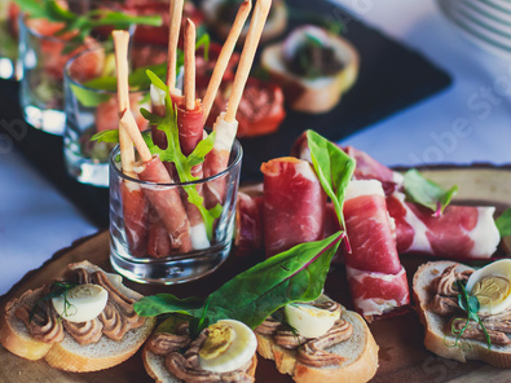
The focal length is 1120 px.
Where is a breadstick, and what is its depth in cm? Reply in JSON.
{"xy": [123, 98], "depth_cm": 49.2}
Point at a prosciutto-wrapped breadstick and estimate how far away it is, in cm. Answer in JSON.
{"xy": [128, 161], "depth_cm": 51.7}
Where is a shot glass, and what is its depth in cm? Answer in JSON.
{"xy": [152, 232], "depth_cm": 53.6}
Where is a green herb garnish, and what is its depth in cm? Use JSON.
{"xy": [254, 289], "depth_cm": 51.5}
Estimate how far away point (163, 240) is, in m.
0.537
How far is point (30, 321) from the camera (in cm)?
50.4
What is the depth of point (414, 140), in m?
0.721
